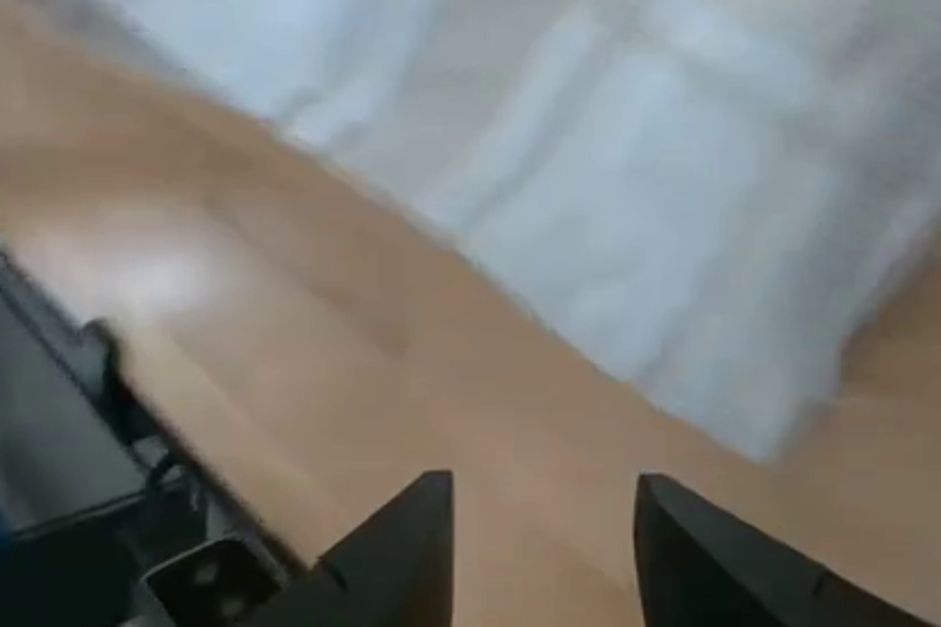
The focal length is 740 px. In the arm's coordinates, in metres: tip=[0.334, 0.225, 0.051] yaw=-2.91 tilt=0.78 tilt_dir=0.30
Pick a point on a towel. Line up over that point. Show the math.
Towel: pixel (705, 164)
Spot straight below the gripper: (720, 389)
Offset right in the picture ≈ -0.010 m
Offset up in the picture ≈ 0.041 m
Picture right, in the arm's axes = (cos(yaw), sin(yaw)) = (cos(-2.91), sin(-2.91)) = (-0.973, -0.230)
Picture up, in the arm's axes = (-sin(yaw), cos(yaw)) = (0.230, -0.973)
Move = offset right · picture right + offset up · picture up = -0.010 · (-0.973, -0.230) + 0.041 · (0.230, -0.973) = (0.019, -0.038) m
Goal = tip + move = (0.334, 0.225) + (0.019, -0.038) = (0.353, 0.187) m
Distance to move = √(0.019² + (-0.038)²) = 0.042 m
Lined up to begin with (within 0.02 m)? 0.042 ≥ 0.02, so no
